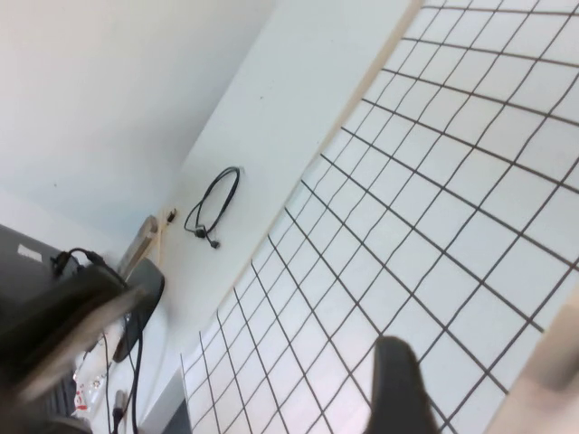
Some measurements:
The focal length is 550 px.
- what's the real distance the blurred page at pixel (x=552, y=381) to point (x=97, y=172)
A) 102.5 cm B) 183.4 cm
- A
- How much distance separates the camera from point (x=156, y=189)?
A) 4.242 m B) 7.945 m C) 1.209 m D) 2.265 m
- C
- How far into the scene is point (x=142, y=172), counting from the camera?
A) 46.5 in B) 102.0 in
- A
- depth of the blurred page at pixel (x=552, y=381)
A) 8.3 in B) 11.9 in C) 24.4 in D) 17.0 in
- B
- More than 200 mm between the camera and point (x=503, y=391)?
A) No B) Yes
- B
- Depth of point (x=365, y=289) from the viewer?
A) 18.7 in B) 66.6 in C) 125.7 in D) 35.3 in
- A
